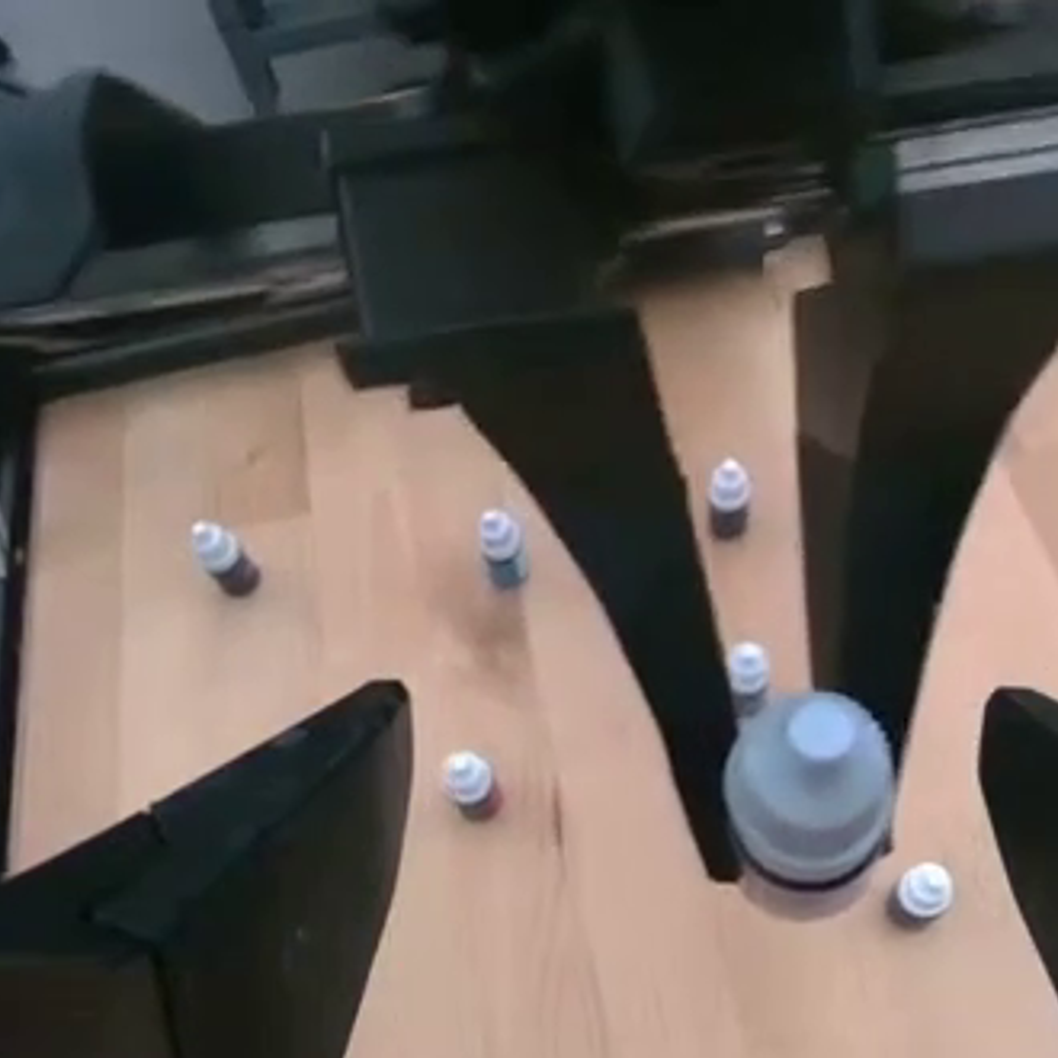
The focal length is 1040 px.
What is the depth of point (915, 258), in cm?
9.7
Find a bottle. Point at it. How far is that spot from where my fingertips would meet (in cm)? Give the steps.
Where the fingertips would meet: pixel (708, 753), depth ≈ 10.9 cm
Bottle: pixel (806, 790), depth ≈ 10.3 cm
Ahead = object depth - fingertip depth = 10.3 - 10.9 = -0.6 cm
Right of the fingertips ≈ 0.9 cm
Down from the fingertips ≈ 0.3 cm
Total distance = √(ahead² + right² + down²) = √((-0.6)² + 0.9² + 0.3²) = 1.1 cm
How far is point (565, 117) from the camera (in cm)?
10.0
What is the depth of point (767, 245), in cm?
56.8
